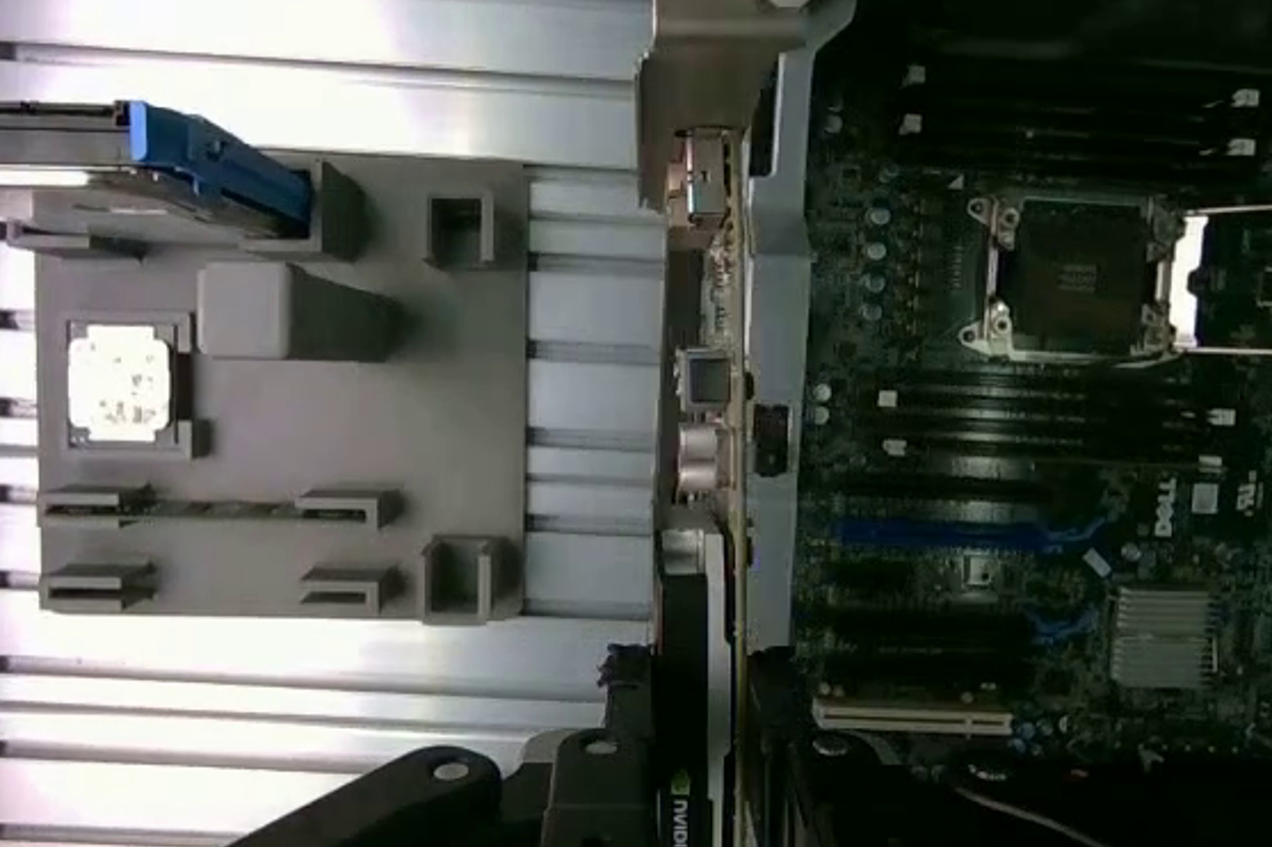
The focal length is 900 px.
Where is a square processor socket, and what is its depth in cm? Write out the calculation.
Location: (1069, 295)
Endpoints: (985, 275), (1156, 281)
Apparent size = sqrt((1156 - 985)**2 + (281 - 275)**2) = 171 px
Actual size ~ 7.8 cm
Depth = focal length * actual size / apparent size = 900 * 7.8 / 171 = 41.1 cm
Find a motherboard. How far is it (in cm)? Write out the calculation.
Location: (1090, 421)
Endpoints: (1078, 759), (1100, 74)
Apparent size = sqrt((1100 - 1078)**2 + (759 - 74)**2) = 685 px
Actual size ~ 30.7 cm
Depth = focal length * actual size / apparent size = 900 * 30.7 / 685 = 40.3 cm
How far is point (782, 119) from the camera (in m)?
0.255
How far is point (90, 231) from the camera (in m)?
0.345
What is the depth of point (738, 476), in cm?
14.9
